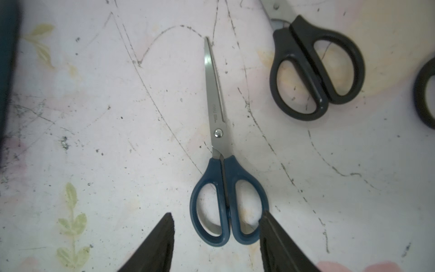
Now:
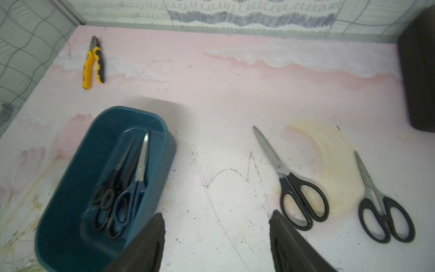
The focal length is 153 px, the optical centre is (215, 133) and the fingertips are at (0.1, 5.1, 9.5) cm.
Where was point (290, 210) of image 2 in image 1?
[287, 91]
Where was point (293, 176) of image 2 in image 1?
[303, 22]
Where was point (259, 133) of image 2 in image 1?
out of view
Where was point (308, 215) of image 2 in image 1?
[321, 95]
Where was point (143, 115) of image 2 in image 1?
out of view
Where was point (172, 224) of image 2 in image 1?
[86, 130]
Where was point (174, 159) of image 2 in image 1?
[74, 16]
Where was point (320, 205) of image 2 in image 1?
[345, 78]
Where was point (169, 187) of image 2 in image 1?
[72, 70]
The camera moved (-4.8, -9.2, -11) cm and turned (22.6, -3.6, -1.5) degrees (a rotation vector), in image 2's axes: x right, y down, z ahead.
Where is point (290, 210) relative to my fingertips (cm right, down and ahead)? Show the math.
Match in image 1: (287, 91)
Lens distortion: small, but non-square pixels can throw off triangulation
Depth ≈ 23.8 cm
Right of the camera ≈ 11.7 cm
Down from the camera ≈ 11.3 cm
Offset = (right, down, depth) - fingertips = (11.7, 11.3, 23.8) - (0.1, 5.1, 9.5) = (11.6, 6.2, 14.3) cm
Is that point where the fingertips would close? no
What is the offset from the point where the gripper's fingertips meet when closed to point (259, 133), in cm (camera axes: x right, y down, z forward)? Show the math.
Match in image 1: out of view, so can't triangulate
Depth ≈ 28.5 cm
Right of the camera = (x - centre x) × depth / focal length = (259 - 215) × 28.5 / 153 = 8.2 cm
Down from the camera = (y - centre y) × depth / focal length = (133 - 133) × 28.5 / 153 = 0.0 cm
Offset = (right, down, depth) - fingertips = (8.2, 0.0, 28.5) - (0.1, 5.1, 9.5) = (8.1, -5.1, 19.0) cm
Is that point where the fingertips would close? no
